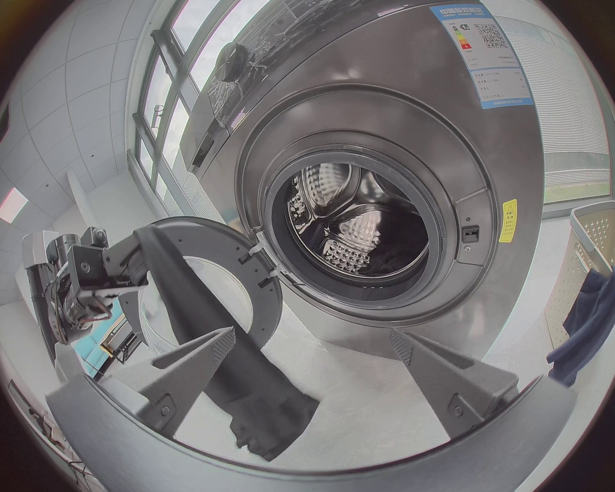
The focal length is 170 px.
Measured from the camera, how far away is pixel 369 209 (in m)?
0.51

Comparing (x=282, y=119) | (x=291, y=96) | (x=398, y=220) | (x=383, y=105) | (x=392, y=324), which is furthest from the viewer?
(x=398, y=220)

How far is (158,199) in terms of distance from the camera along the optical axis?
2.65 meters

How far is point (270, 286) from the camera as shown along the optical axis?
1.285ft

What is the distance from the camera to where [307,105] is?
15.9 centimetres

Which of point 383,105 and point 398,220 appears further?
point 398,220

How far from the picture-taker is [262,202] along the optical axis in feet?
0.97

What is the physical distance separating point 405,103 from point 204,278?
43.3 centimetres

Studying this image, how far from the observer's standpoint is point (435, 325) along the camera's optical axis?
10.13 inches

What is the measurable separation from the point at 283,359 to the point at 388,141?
0.80 metres

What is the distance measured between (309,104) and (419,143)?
128 mm

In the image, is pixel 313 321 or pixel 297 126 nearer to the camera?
pixel 297 126

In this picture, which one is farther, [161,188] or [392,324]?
[161,188]

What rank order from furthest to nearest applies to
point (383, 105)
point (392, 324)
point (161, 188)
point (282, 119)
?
point (161, 188), point (392, 324), point (282, 119), point (383, 105)

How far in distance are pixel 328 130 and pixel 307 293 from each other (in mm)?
379

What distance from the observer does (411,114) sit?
0.384ft

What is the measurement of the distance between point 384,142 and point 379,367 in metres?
0.61

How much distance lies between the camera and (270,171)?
0.25m

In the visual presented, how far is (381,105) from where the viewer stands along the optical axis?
0.13m

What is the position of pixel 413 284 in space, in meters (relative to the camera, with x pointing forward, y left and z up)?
(0.244, -0.176, -0.066)

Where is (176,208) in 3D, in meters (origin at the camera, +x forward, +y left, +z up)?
(2.395, 2.296, 0.642)

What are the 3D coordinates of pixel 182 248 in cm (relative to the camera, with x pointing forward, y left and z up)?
(30.4, 26.8, -0.7)

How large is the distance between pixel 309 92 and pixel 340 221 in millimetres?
485
